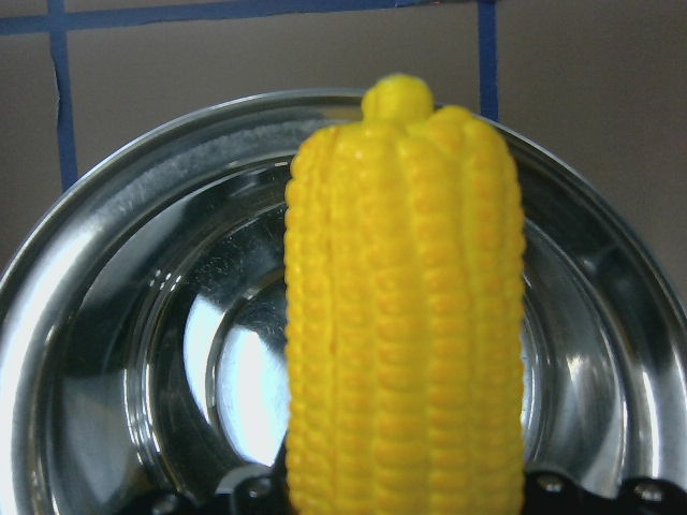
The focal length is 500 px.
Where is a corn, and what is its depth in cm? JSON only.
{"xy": [404, 240], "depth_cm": 10.5}
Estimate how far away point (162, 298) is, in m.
0.220
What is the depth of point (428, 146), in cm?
10.7
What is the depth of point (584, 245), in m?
0.161
